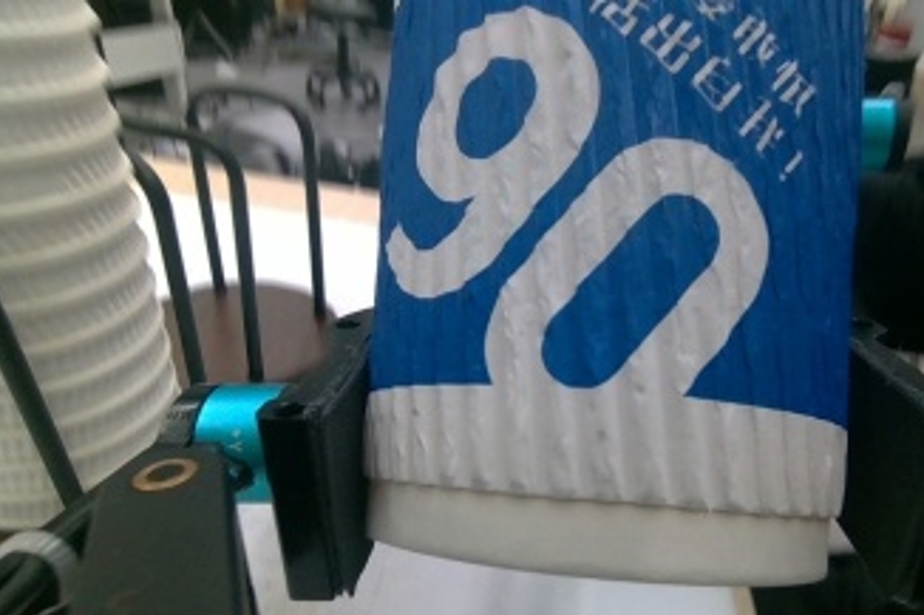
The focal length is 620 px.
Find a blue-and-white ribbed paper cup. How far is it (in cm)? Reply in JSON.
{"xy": [605, 420], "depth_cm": 7.0}
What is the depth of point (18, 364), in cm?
17.5
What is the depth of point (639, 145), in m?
0.071
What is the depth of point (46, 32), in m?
0.159
